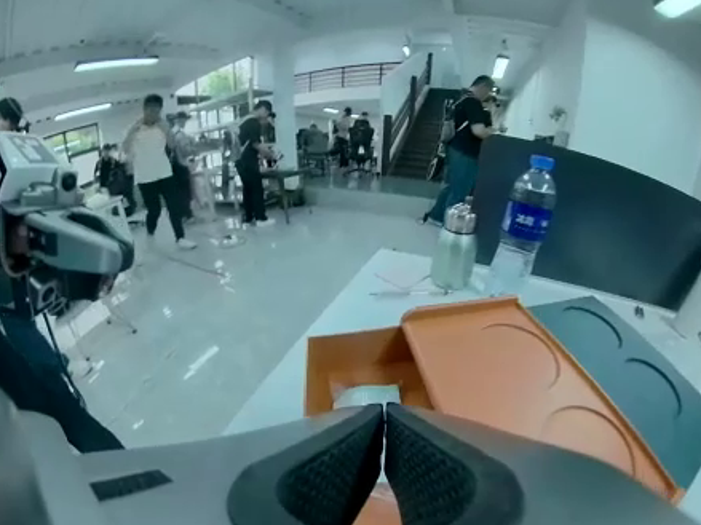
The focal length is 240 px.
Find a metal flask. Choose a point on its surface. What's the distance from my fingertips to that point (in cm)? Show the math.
Where the fingertips would meet: at (372, 393), depth: about 10.7 cm
Metal flask: at (455, 248), depth: about 37.1 cm
Forward = object depth - fingertip depth = 37.1 - 10.7 = 26.4 cm
Right of the fingertips: about 11.6 cm
Down from the fingertips: about -10.6 cm
Straight-line distance = sqrt(forward^2 + right^2 + down^2) = sqrt(26.4^2 + 11.6^2 + (-10.6)^2) = 30.7 cm
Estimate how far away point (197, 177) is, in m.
2.859
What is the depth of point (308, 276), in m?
1.836
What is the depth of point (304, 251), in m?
2.215
